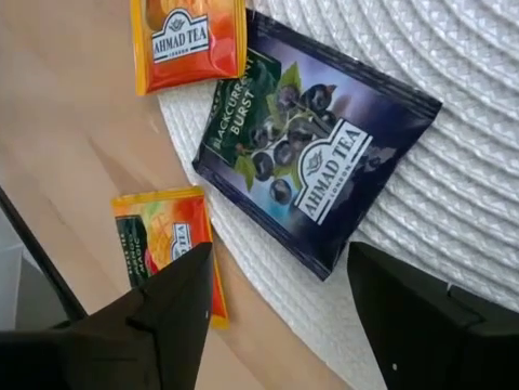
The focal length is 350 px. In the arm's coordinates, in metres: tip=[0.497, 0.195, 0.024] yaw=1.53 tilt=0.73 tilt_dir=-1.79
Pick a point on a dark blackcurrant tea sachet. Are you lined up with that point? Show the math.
Dark blackcurrant tea sachet: at (318, 163)
Going straight down, the gripper lands at: (318, 240)
Gap right in the picture ≈ -0.001 m
Gap up in the picture ≈ 0.027 m
Picture right, in the arm's axes = (cos(yaw), sin(yaw)) = (cos(1.53), sin(1.53)) = (0.041, 0.999)
Picture up, in the arm's axes = (-sin(yaw), cos(yaw)) = (-0.999, 0.041)
Move = gap right × picture right + gap up × picture up = -0.001 × (0.041, 0.999) + 0.027 × (-0.999, 0.041) = (-0.027, 0.000) m
New position = tip + move = (0.497, 0.195) + (-0.027, 0.000) = (0.470, 0.195) m
Length of the move = √((-0.027)² + 0.000²) = 0.027 m
Lined up (within 0.02 m)? 0.027 ≥ 0.02, so no
